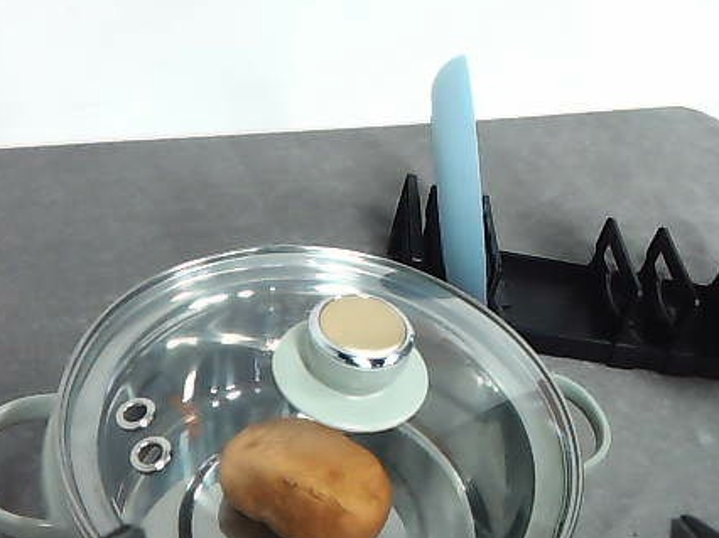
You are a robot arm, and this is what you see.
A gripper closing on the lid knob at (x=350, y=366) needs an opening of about 6.0 cm.
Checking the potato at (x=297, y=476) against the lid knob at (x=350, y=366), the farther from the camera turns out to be the potato.
